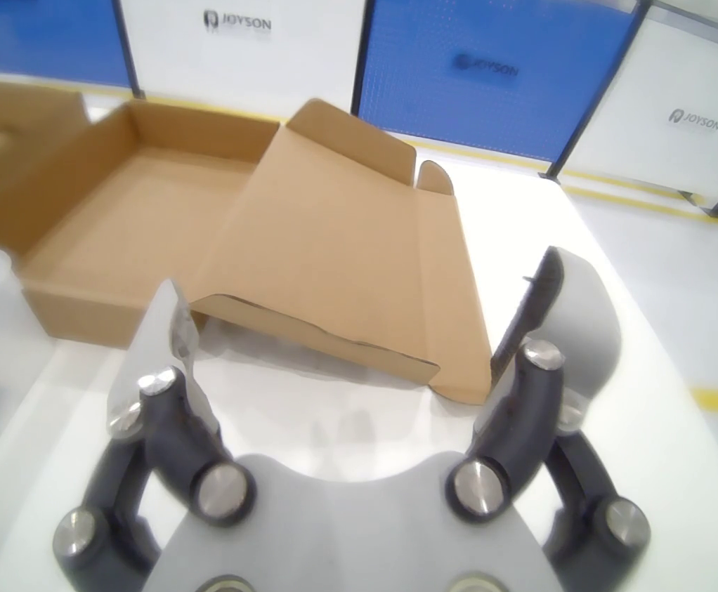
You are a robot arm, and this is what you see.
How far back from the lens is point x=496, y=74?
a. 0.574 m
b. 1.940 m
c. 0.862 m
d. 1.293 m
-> b.
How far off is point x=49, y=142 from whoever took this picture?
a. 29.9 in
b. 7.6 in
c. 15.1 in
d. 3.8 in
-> c.
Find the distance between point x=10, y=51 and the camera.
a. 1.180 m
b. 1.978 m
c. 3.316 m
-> b.
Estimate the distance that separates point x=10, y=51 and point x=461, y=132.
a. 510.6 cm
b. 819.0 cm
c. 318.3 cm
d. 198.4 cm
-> c.
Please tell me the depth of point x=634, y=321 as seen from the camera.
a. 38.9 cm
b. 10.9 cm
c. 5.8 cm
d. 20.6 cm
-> a.
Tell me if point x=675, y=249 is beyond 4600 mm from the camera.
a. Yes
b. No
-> b.
